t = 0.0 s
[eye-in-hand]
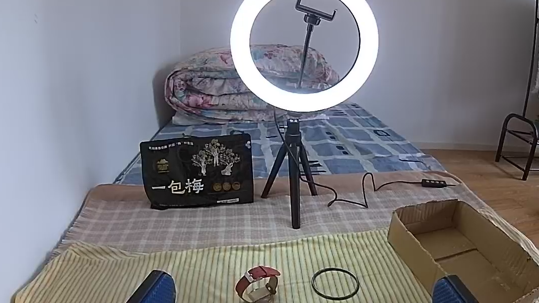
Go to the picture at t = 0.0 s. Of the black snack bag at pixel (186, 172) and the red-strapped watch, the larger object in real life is the black snack bag.
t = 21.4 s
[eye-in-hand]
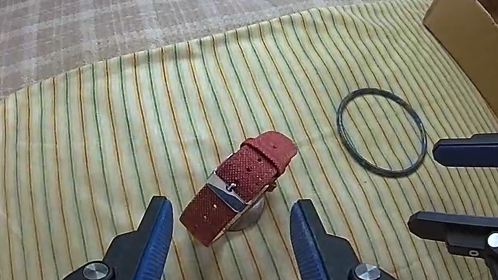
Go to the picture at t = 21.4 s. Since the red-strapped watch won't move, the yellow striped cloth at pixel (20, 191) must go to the right in the image to meet it.
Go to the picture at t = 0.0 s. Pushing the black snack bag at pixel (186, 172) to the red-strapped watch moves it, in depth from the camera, closer
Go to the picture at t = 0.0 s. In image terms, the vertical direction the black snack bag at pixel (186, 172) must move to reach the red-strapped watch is down.
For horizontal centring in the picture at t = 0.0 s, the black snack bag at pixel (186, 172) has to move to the right.
